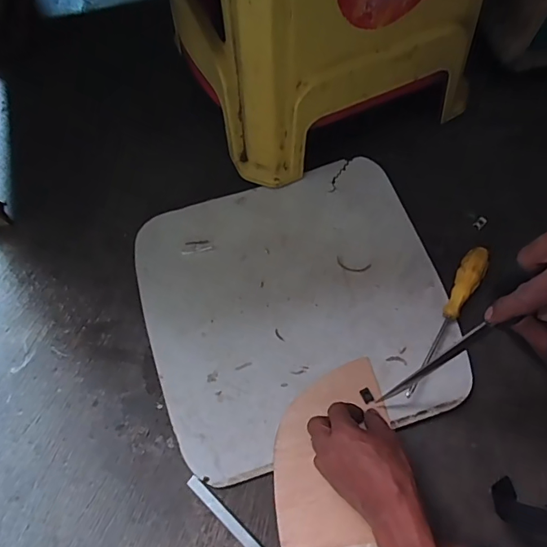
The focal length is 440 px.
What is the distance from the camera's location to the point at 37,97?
73.6 cm

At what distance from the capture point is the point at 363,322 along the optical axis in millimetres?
575

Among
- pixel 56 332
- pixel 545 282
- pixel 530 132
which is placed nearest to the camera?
pixel 545 282

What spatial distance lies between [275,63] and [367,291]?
0.299 metres

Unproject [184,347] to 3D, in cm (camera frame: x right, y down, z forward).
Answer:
(-11.6, 9.6, 57.4)

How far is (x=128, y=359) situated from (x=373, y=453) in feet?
1.078

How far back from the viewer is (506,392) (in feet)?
1.761

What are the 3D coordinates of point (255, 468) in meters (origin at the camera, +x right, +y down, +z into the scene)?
(-0.021, 0.232, 0.526)

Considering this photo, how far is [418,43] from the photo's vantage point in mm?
502

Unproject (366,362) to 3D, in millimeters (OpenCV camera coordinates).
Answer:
(117, 113, 556)

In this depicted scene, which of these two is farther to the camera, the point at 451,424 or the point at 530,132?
the point at 530,132

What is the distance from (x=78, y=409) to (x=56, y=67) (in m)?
0.565

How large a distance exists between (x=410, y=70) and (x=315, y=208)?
20.7cm

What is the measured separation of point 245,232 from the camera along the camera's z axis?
2.023ft

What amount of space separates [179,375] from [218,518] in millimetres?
172

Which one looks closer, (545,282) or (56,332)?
(545,282)

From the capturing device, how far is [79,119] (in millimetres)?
752

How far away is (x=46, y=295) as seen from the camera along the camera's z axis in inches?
24.19

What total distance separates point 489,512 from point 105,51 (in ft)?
2.918

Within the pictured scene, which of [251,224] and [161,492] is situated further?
[251,224]

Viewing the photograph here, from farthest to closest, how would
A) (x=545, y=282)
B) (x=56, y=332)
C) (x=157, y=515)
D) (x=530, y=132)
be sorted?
1. (x=530, y=132)
2. (x=56, y=332)
3. (x=157, y=515)
4. (x=545, y=282)

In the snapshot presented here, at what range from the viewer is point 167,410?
0.555m

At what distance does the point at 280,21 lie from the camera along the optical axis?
0.433 m
